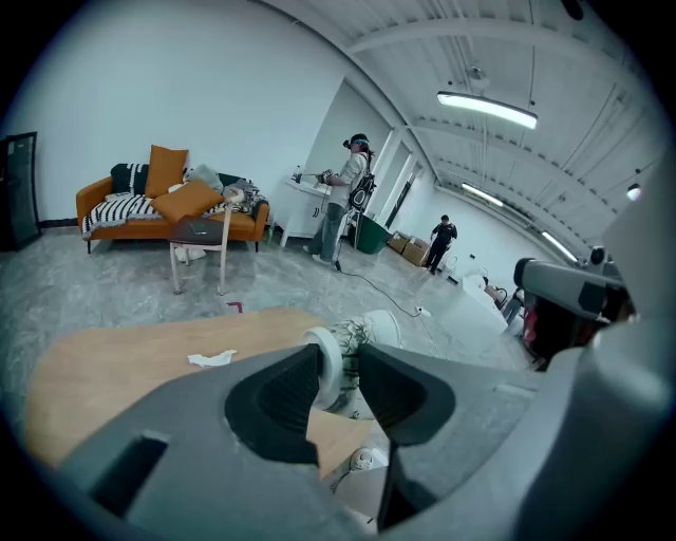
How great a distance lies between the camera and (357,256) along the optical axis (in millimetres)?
2823

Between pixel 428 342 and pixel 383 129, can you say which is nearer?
pixel 428 342

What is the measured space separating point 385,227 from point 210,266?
13.176 ft

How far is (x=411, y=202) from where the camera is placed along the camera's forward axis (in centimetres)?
443.1

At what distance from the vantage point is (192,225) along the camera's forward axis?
0.791 m

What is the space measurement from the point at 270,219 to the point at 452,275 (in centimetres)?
554.1

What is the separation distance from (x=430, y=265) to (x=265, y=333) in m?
5.039

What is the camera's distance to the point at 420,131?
2.620m

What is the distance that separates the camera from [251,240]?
145.7 cm

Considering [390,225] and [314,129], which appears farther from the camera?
[390,225]

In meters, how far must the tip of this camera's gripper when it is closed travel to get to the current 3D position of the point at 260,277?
1.392

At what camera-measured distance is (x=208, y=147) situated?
3.773 ft

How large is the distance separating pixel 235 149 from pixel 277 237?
1.223 metres

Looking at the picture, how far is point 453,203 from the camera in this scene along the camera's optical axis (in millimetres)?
4468

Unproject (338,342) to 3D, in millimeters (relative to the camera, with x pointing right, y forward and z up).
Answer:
(1, 99, -52)

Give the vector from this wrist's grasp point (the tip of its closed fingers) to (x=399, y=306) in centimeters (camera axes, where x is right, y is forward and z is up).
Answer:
(76.5, 174.9, -47.9)

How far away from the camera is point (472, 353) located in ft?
5.023

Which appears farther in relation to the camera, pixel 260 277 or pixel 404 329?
pixel 404 329

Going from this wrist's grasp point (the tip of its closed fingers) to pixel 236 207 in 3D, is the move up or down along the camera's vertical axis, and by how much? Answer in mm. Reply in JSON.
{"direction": "up", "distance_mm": 609}

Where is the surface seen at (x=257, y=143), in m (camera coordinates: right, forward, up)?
(-0.904, 1.442, 1.370)

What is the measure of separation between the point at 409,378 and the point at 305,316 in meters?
0.565

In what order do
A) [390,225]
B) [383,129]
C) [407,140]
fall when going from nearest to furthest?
[383,129], [407,140], [390,225]

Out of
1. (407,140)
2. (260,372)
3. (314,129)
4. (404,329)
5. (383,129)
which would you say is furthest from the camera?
(407,140)

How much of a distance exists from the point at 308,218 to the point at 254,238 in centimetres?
77.3

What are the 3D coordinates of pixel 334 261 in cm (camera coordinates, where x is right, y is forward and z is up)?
(-3.6, 205.3, 3.1)

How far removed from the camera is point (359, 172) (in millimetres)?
1470

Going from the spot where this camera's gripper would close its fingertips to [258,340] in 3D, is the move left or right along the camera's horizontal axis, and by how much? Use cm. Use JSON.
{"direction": "left", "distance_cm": 24.2}
